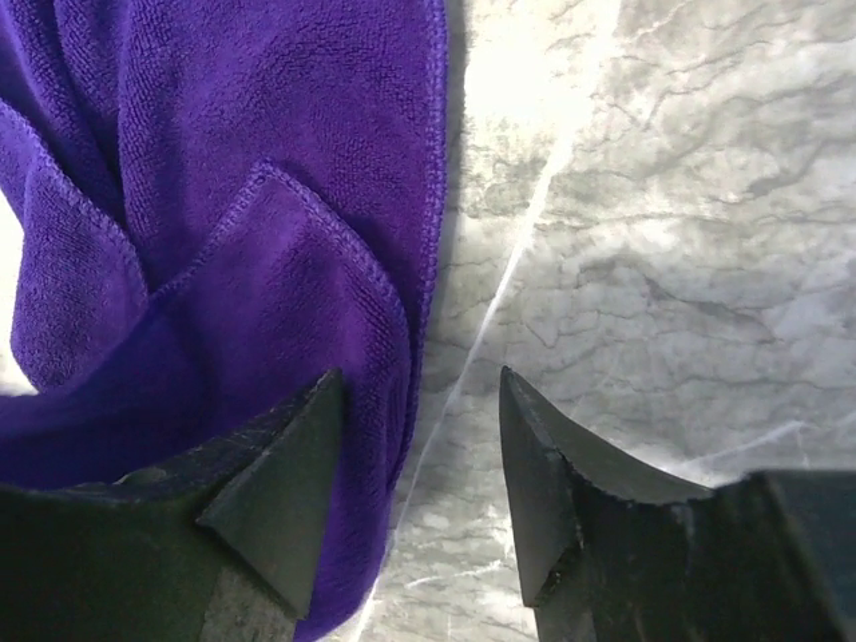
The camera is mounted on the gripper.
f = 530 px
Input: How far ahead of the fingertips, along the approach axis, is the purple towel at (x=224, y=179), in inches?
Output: 2
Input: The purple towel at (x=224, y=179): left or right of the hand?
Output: left
